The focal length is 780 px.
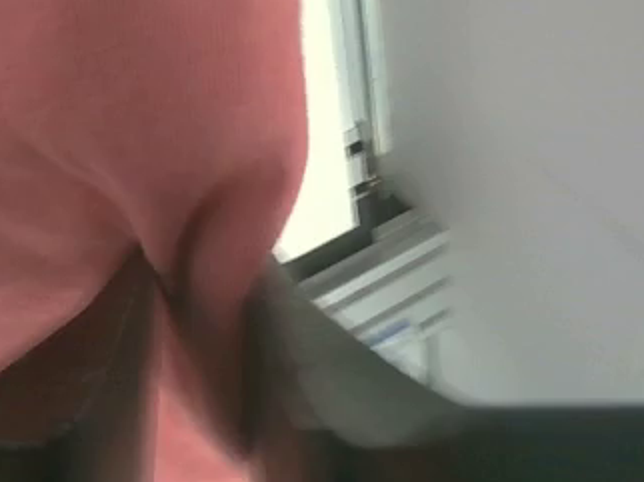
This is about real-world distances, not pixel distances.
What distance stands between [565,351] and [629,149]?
149mm

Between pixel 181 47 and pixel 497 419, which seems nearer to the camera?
pixel 497 419

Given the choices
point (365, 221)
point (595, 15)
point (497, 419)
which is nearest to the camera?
point (497, 419)

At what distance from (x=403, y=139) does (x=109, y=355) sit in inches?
15.24

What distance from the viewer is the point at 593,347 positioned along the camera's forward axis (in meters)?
0.41

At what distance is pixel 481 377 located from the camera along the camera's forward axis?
0.54 m

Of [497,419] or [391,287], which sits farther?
[391,287]

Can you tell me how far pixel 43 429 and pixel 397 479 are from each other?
0.130 feet

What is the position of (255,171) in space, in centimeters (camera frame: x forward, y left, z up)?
(12.3, 1.1, 1.1)

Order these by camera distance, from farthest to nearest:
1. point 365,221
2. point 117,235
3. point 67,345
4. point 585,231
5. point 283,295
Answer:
point 365,221, point 585,231, point 117,235, point 283,295, point 67,345

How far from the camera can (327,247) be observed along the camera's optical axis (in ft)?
1.50

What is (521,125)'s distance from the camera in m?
0.37

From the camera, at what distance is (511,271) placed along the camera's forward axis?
44.2 centimetres

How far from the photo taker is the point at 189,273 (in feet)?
0.40

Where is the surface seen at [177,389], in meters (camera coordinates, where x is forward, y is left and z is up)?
(0.126, 0.024, -0.024)

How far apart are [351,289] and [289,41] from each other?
1.156ft

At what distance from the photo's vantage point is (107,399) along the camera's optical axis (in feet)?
0.25

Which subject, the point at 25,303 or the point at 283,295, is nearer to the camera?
the point at 283,295

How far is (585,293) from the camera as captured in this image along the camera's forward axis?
15.54 inches

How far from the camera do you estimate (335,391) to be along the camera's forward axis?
80 millimetres

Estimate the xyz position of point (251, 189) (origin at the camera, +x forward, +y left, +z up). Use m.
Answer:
(0.122, 0.011, 0.008)

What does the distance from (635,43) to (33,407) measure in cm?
27.4

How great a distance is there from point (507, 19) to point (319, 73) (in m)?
0.09
